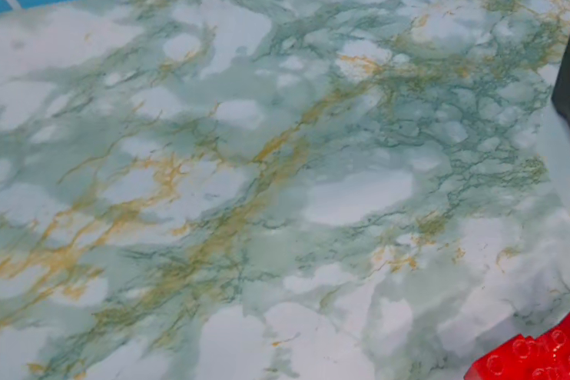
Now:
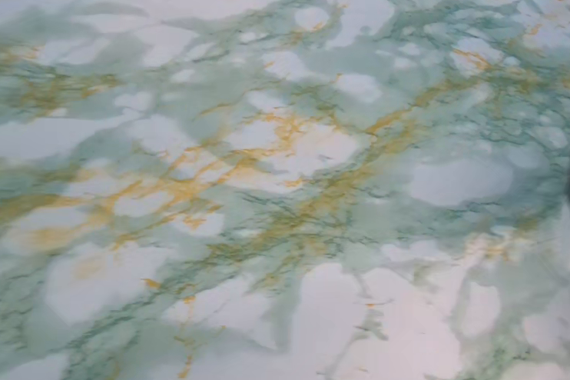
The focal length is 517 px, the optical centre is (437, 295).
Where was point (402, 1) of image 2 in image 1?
[279, 12]
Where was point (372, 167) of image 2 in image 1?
[263, 197]
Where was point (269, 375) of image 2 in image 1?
out of view
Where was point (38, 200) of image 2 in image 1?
out of view
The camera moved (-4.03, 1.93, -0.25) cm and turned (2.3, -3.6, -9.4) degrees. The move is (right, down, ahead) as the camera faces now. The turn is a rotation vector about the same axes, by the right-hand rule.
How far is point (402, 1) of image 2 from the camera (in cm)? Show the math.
Same point in image 1: (279, 12)
Lens distortion: small, but non-square pixels can throw off triangulation
Depth by eye: about 45.9 cm
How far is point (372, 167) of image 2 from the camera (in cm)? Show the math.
Same point in image 1: (263, 197)
Lens distortion: small, but non-square pixels can throw off triangulation
Depth by eye: about 36.6 cm
